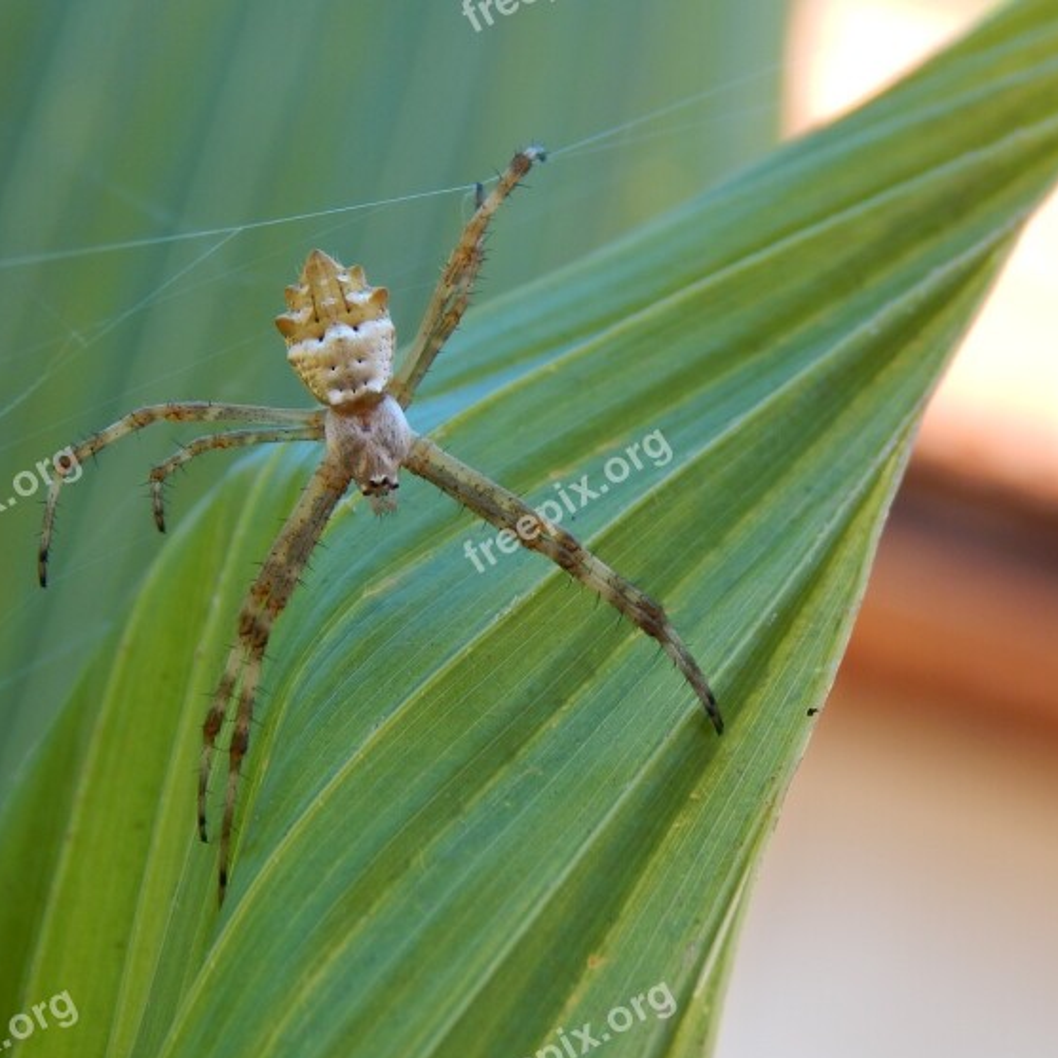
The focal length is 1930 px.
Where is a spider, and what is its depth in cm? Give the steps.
Location: (358, 454)
Endpoints: (198, 831), (534, 147)
Apparent size = sqrt((534 - 198)^2 + (831 - 147)^2) = 762 px
Physical size ≈ 3.9 cm
Depth = focal length * physical size / apparent size = 1930 * 3.9 / 762 = 9.9 cm
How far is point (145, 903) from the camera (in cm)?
8.5
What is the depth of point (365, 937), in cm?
7.4
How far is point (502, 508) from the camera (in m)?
0.09
